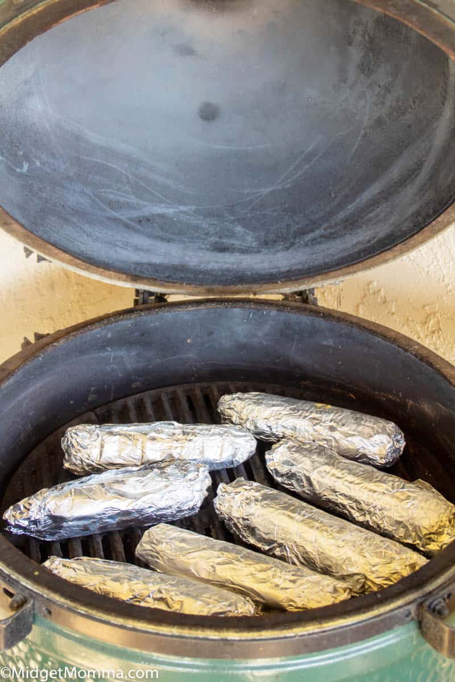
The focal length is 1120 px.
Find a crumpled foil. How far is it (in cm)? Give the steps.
Location: (238, 569)
Edges: (140, 542), (348, 597)
Size in the image = sqrt((348 - 140)**2 + (597 - 542)**2) = 215 px
Real size ~ 19.5 cm
Distance = focal length * real size / size in the image = 1120 * 19.5 / 215 = 101.6 cm
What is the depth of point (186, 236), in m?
1.252
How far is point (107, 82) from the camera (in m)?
1.164
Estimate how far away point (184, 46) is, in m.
1.167
